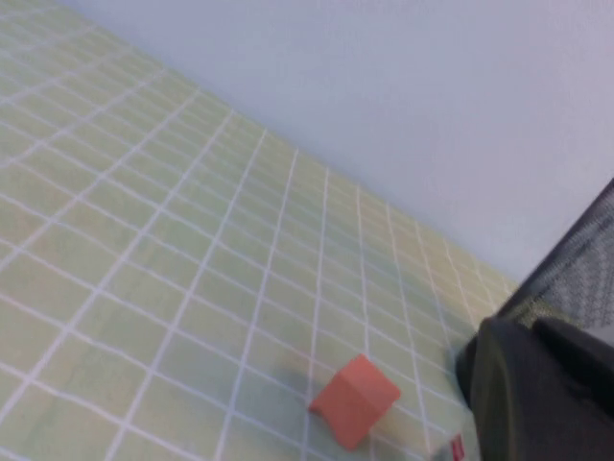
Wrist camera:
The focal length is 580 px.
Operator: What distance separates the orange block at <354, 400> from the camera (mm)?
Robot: It's roughly 346mm from the lens.
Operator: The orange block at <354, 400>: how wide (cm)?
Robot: I'd say 4.7cm.
